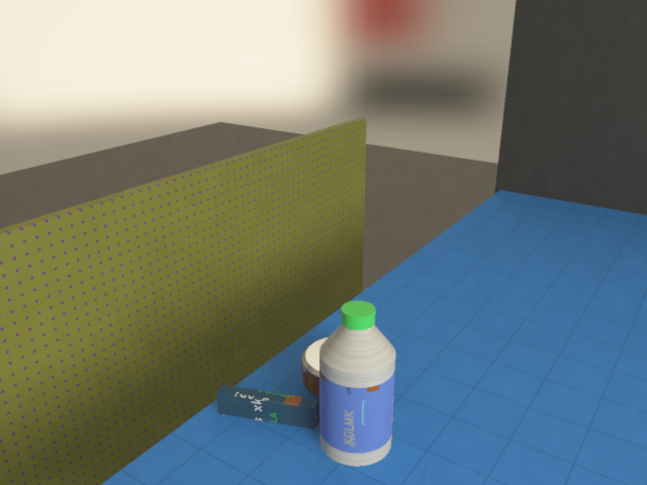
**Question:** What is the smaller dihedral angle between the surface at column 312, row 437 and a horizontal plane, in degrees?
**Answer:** 0°

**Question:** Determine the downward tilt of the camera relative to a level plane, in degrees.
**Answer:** 23°

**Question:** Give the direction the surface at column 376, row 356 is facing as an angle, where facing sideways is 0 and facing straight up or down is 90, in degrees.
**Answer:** 37°

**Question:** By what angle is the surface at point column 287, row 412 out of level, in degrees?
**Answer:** 90°

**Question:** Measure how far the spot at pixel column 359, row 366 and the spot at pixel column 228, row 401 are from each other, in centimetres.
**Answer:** 16.9 centimetres

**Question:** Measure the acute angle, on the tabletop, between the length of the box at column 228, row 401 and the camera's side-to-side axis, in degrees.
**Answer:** 14°

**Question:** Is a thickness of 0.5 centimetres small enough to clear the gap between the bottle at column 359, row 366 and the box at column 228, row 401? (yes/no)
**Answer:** Yes

